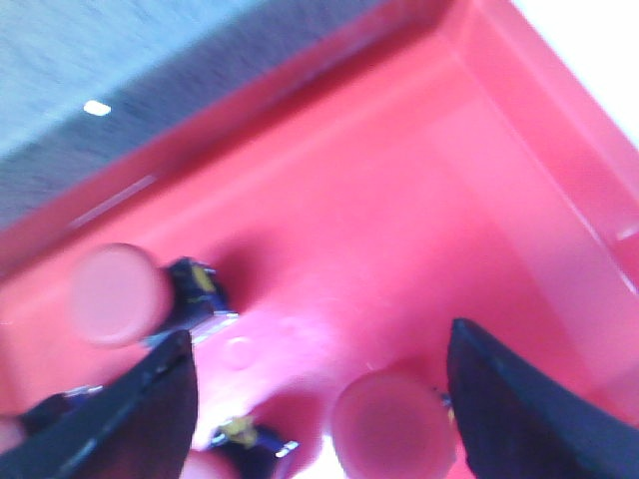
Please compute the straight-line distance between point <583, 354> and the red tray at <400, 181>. 11.1cm
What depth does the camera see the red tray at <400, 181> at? 24.2cm
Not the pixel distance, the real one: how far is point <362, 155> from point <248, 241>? 7.3cm
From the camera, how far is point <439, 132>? 24.4cm
